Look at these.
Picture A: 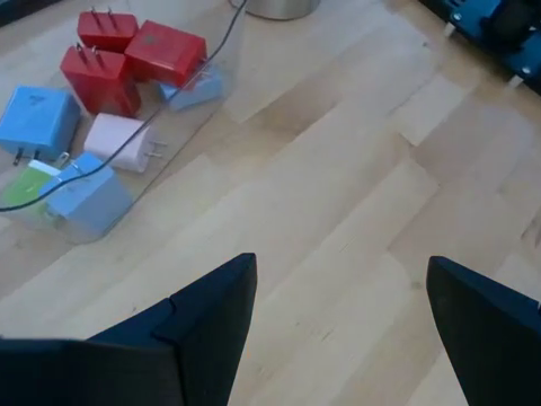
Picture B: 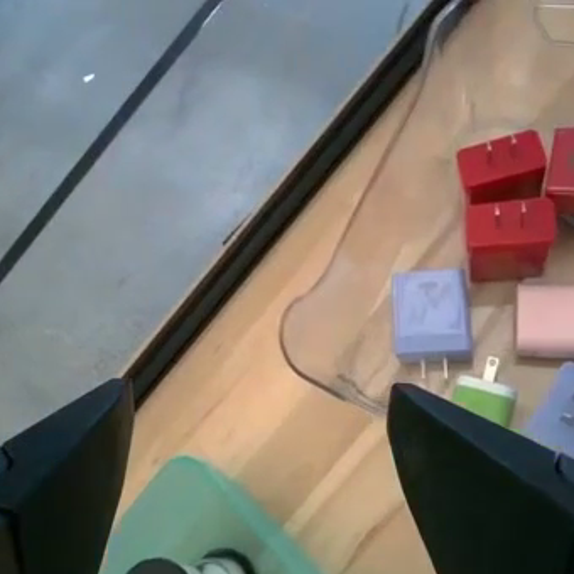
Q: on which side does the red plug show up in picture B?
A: Right
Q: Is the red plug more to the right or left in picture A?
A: Left
